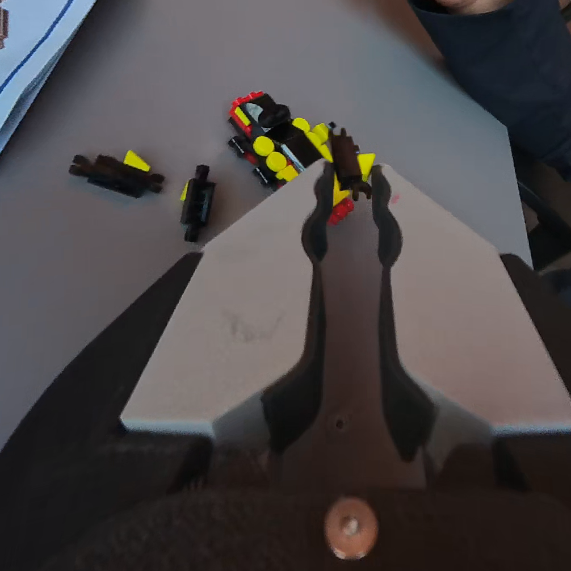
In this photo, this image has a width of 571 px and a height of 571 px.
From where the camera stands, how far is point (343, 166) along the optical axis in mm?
137

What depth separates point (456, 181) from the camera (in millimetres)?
279

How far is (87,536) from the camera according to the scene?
63 mm

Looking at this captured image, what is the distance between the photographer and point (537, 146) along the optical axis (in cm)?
38.9

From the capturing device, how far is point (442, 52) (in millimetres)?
309

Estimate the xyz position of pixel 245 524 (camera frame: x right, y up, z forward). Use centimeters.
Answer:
(-0.3, -2.5, 5.7)

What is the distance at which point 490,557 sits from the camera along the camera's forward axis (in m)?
0.050

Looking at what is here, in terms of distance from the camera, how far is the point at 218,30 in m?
0.214

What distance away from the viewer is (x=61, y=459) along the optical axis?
7.0cm

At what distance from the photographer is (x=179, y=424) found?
71mm
